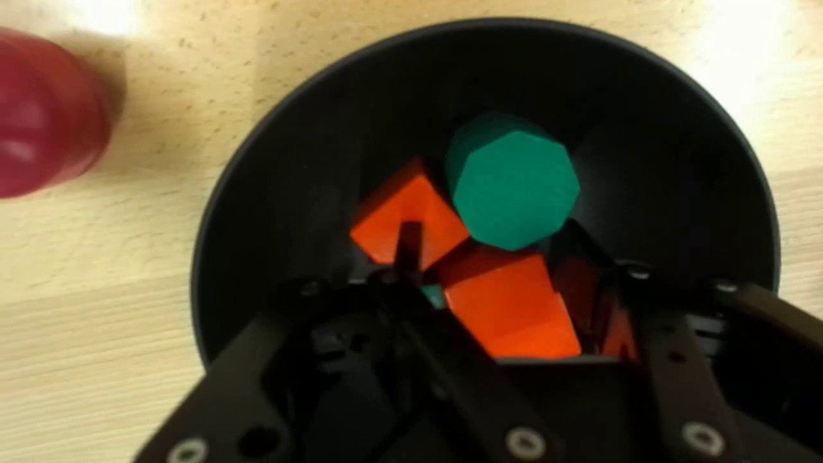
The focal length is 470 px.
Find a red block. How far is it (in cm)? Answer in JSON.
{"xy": [514, 315], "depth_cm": 15.8}
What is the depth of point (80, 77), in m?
0.15
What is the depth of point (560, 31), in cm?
10.6
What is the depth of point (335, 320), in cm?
11.2
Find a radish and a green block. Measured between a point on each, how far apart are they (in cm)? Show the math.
Radish: at (45, 122), depth ≈ 13.6 cm
Green block: at (521, 193), depth ≈ 14.0 cm
Offset across the image ≈ 14.0 cm
Depth offset = 14.0 - 13.6 = 0.4 cm
Distance = √(offset across the image² + depth offset²) = √(14.0² + 0.4²) = 14.0 cm
